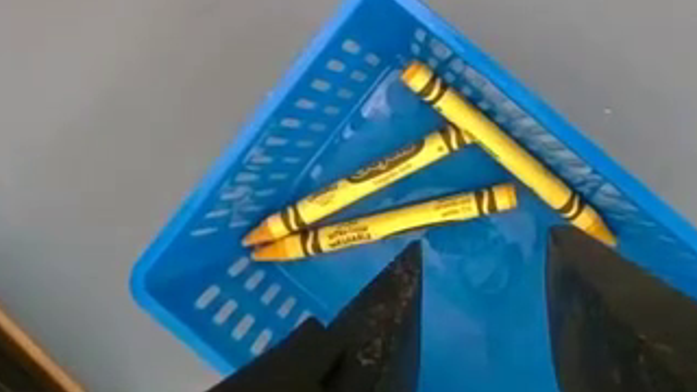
Q1. Is the surface at 671,136 nearer to the camera than the surface at 647,380, or the other way round?
A1. the surface at 647,380

Q2. How far back from the lens is the blue slotted plastic tray at pixel 242,262 (cm)? Round it.
A2. 25 centimetres

Q3. From where this photo was taken, how far away is the surface at 343,123 (cm)? Round it.
A3. 24 centimetres

Q4. So how far away from us is the surface at 5,186 in this picture (cm)? Round it.
A4. 27 centimetres

